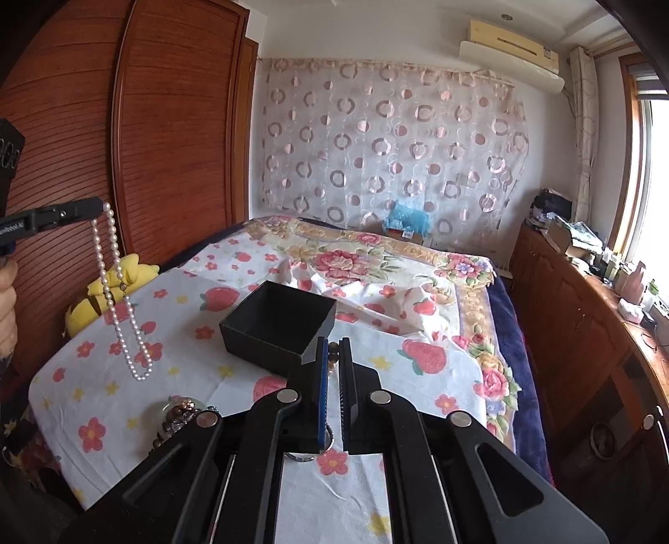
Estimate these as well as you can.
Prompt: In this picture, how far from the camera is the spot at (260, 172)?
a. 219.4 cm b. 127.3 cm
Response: a

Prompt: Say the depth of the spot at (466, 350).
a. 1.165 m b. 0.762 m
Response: b

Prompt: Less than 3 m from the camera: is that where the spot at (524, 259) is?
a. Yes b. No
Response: a

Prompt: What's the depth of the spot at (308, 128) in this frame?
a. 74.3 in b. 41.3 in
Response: a

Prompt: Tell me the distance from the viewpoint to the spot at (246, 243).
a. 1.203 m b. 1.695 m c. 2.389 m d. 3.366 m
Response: a

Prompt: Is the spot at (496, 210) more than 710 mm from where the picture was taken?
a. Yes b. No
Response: a

